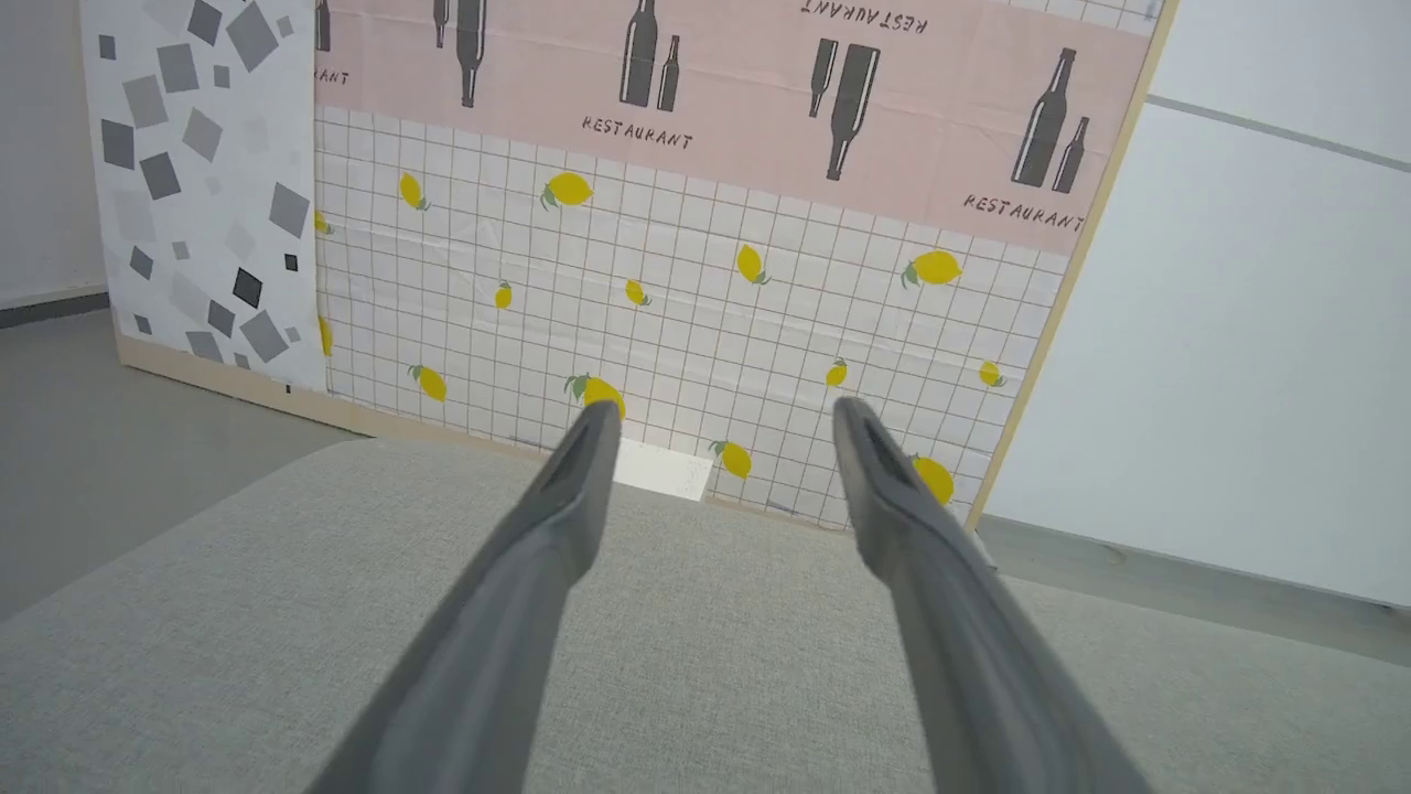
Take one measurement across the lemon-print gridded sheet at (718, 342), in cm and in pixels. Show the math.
Physical size ≈ 126.9 cm
Endpoints: (318, 258), (1012, 404)
Size in pixels = √((1012 - 318)² + (404 - 258)²) = 709 px
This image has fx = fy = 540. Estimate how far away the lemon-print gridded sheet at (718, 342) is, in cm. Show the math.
Depth = focal length × physical size / size in pixels = 540 × 126.9 / 709 = 96.7 cm
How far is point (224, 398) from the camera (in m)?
1.190
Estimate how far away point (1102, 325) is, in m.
0.995
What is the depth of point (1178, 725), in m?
0.314
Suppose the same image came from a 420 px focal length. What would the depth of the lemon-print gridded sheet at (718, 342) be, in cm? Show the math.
Depth = focal length × physical size / size in pixels = 420 × 126.9 / 709 = 75.2 cm
